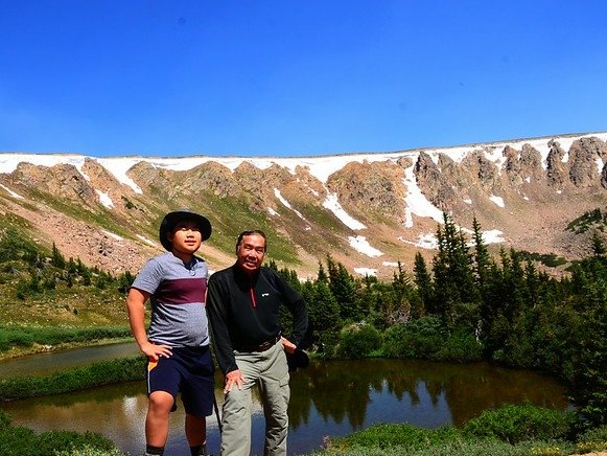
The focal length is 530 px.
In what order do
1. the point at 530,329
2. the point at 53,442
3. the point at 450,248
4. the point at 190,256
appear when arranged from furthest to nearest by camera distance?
1. the point at 450,248
2. the point at 530,329
3. the point at 53,442
4. the point at 190,256

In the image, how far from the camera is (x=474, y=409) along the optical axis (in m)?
27.2

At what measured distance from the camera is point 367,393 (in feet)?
104

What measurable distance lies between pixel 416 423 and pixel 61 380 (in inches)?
822

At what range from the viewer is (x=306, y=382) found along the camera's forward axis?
35208 mm

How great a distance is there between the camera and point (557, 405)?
28.6 metres

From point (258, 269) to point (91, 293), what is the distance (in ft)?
206

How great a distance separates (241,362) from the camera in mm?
5758

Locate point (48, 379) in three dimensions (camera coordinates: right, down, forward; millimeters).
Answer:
(-15450, 9165, 30453)

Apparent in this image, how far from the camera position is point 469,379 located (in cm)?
3586

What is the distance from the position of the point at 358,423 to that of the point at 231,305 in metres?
20.7

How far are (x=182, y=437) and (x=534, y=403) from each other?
1946 cm

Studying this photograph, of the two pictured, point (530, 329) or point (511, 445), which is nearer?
point (511, 445)

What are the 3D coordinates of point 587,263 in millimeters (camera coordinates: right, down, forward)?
(35444, 4466, 69049)

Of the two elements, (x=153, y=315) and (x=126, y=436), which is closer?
(x=153, y=315)

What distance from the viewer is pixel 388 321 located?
54.0 meters

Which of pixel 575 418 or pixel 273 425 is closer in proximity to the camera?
pixel 273 425

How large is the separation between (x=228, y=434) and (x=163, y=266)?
194 cm

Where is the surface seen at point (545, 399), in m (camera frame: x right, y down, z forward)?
(13.39, 9.51, 30.17)

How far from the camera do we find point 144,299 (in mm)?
5572

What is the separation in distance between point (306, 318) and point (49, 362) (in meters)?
37.6

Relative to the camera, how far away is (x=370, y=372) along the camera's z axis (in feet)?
127

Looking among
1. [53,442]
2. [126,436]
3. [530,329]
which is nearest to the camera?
[53,442]
